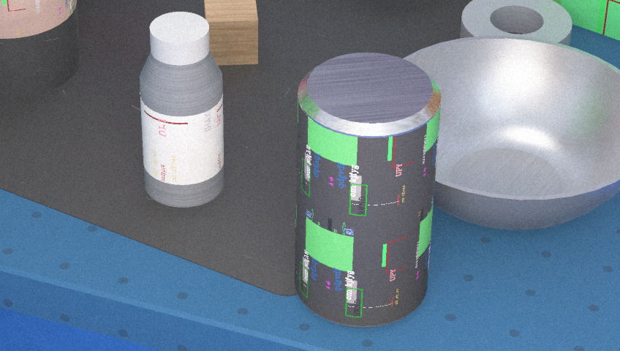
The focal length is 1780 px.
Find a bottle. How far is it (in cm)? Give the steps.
Location: (182, 112)
Opposite edges: (178, 11), (185, 206)
Apparent size = sqrt((185 - 178)**2 + (206 - 11)**2) = 195 px
Physical size ~ 10.4 cm
Distance = focal length * physical size / apparent size = 1780 * 10.4 / 195 = 94.9 cm
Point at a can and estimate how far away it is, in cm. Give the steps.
Location: (365, 188)
Opposite edges: (365, 328), (369, 53)
Apparent size = sqrt((369 - 365)**2 + (328 - 53)**2) = 275 px
Physical size ~ 13.3 cm
Distance = focal length * physical size / apparent size = 1780 * 13.3 / 275 = 86.1 cm
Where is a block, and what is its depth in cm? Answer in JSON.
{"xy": [232, 31], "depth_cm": 103.7}
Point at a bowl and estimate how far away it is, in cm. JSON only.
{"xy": [523, 130], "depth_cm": 98.9}
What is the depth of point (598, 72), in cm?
97.3
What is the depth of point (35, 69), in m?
1.014
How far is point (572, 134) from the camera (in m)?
0.979
